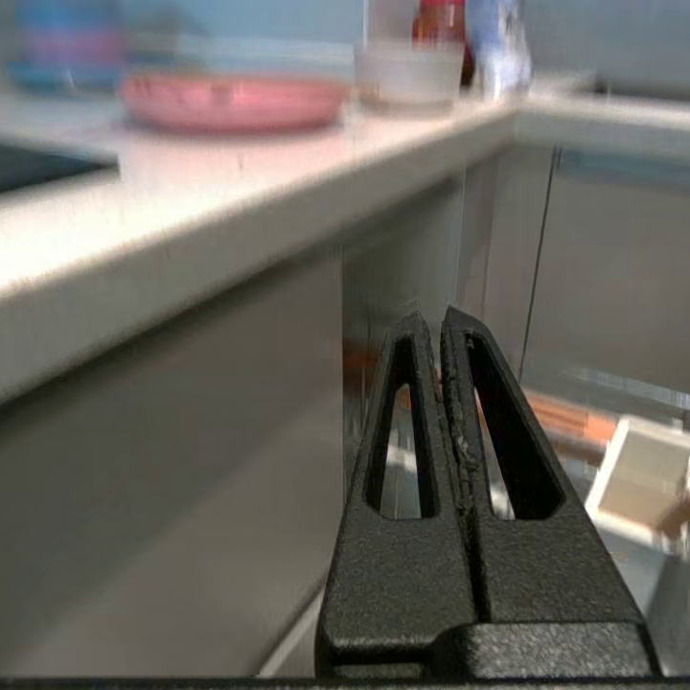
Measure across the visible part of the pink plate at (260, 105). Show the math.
True span ≈ 17.1 cm
Edges: (123, 98), (338, 109)
Span in the image = √((338 − 123)² + (109 − 98)²) = 215 px
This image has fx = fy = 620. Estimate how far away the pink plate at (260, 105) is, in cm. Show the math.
Distance from the camera = focal length × true span ÷ span in the image = 620 × 17.1 ÷ 215 = 49.3 cm
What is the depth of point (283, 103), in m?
0.49
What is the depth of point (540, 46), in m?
1.19
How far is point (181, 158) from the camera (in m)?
0.42
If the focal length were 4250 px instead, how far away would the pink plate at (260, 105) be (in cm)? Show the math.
Distance from the camera = focal length × true span ÷ span in the image = 4250 × 17.1 ÷ 215 = 338.0 cm
